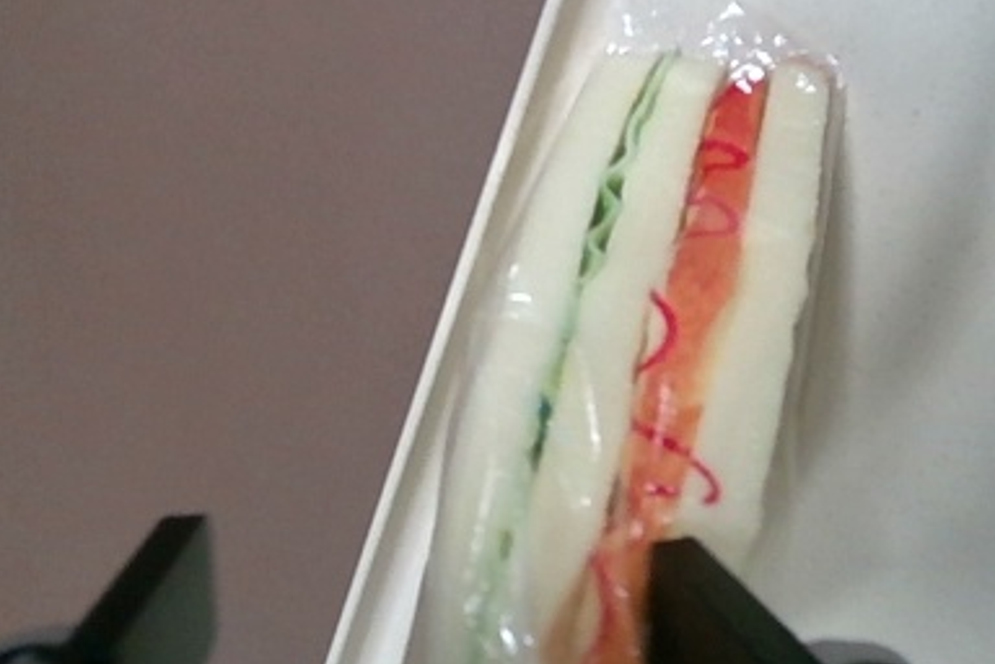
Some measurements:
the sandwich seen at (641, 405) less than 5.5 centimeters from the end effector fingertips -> Yes.
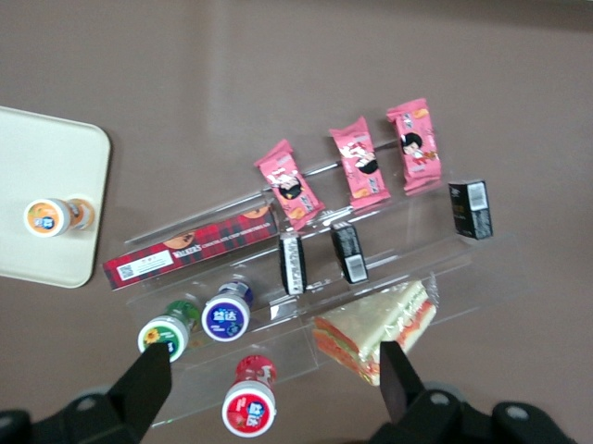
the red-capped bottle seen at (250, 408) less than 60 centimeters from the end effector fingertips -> Yes.
